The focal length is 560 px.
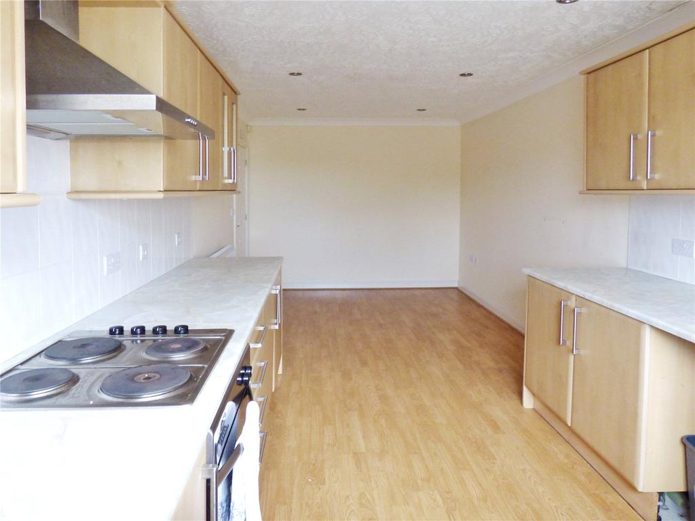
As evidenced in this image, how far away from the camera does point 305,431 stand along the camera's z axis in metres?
3.20

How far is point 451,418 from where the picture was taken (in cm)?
339

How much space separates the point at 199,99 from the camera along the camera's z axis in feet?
9.09

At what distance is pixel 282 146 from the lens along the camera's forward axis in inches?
304

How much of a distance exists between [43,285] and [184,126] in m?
0.70

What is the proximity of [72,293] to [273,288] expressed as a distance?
134 centimetres

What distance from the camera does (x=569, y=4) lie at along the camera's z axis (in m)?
2.96

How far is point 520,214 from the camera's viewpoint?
5523mm

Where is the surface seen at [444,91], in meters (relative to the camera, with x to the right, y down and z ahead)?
(0.96, -1.68, 5.55)

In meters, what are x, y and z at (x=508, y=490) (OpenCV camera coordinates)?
(0.74, 1.06, 2.57)

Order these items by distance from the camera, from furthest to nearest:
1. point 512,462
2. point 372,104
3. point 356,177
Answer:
point 356,177 > point 372,104 > point 512,462

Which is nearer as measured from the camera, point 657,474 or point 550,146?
point 657,474

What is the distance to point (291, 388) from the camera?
3896 mm

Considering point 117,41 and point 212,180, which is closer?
point 117,41

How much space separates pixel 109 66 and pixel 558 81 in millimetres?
4033

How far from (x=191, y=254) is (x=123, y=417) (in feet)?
9.70

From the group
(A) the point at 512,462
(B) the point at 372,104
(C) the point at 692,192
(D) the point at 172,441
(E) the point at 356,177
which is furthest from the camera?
(E) the point at 356,177

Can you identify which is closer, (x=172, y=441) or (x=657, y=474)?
(x=172, y=441)

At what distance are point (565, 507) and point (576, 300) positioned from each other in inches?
37.8

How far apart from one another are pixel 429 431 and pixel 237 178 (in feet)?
7.19

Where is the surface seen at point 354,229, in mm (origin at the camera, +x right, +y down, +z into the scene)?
(101, -439, 7922)

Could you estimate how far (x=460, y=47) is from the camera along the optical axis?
384 cm

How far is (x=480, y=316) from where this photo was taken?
20.4 ft
